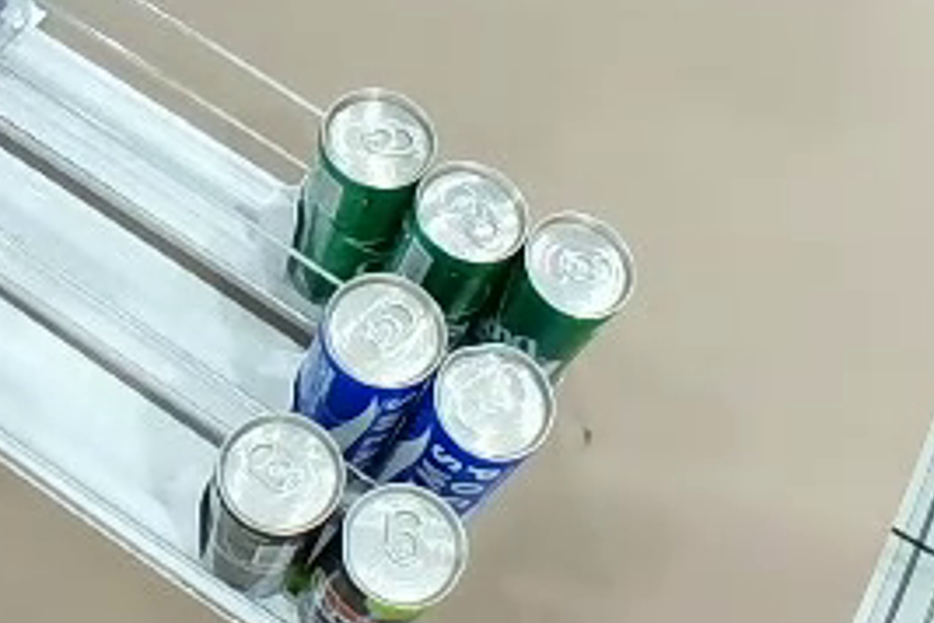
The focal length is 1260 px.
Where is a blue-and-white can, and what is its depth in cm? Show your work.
Pixel: (379, 341)
Edges: (317, 336), (416, 394)
Size in the image = √((416 − 317)² + (394 − 336)²) = 115 px
True size ≈ 4.7 cm
Distance = focal length × true size / size in the image = 1260 × 4.7 / 115 = 51.5 cm
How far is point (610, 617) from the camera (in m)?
0.634
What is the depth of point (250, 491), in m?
0.499
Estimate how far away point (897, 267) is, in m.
0.743
